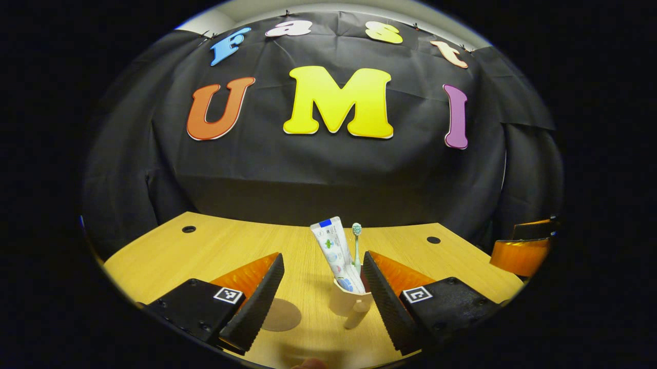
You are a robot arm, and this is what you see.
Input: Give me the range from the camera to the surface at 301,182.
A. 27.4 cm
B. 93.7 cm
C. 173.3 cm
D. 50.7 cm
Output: D.
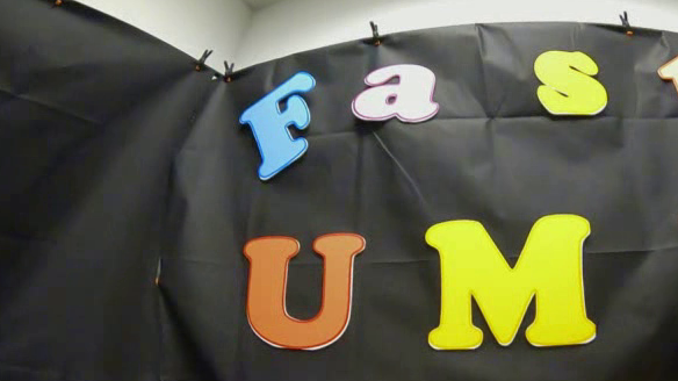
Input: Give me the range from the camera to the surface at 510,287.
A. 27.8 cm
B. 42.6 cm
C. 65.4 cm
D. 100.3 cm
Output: C.
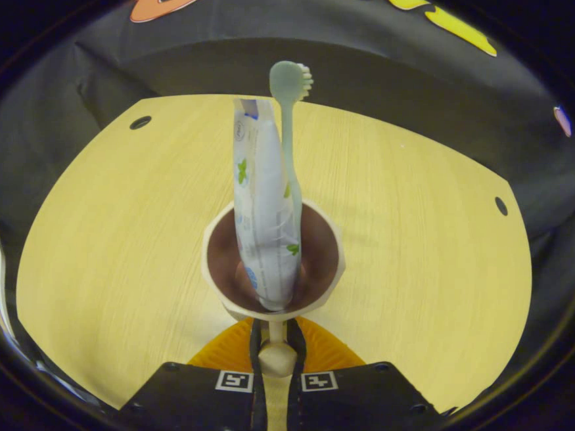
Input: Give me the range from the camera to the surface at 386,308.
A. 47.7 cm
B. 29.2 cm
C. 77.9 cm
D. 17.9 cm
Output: D.
